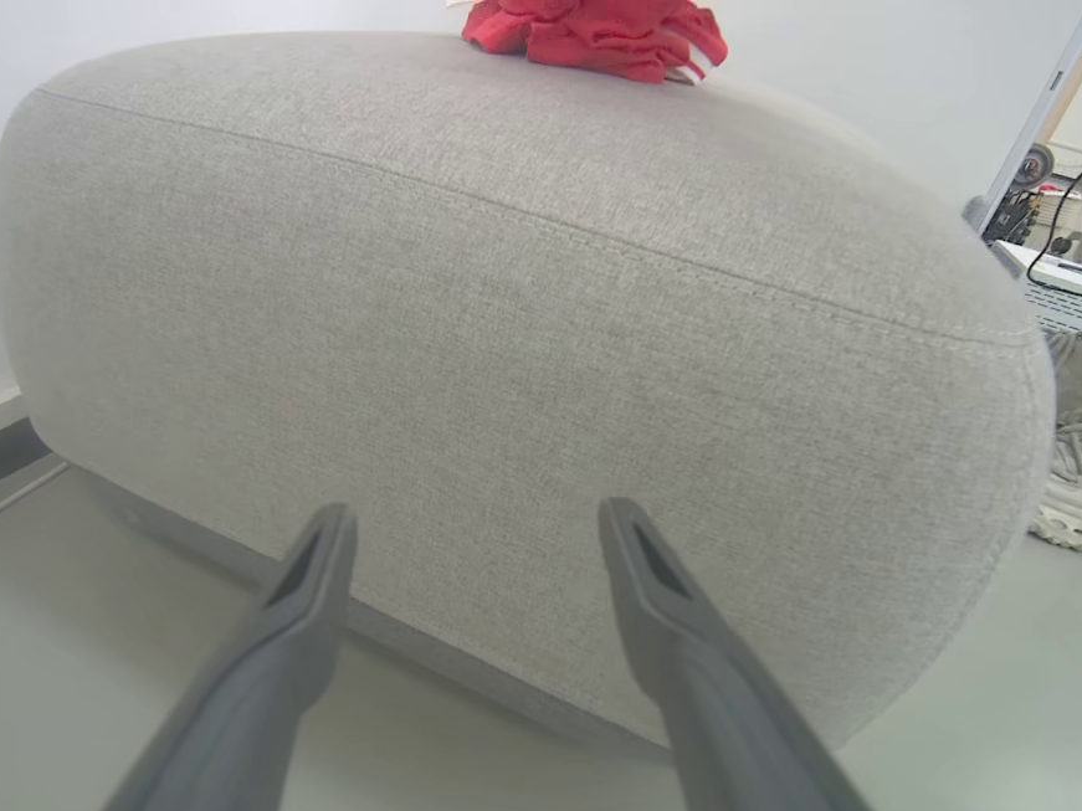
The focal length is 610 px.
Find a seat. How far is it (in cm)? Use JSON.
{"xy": [488, 309], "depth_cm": 23.8}
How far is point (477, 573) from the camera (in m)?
0.286
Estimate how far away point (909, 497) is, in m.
0.215
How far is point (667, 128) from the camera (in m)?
0.269
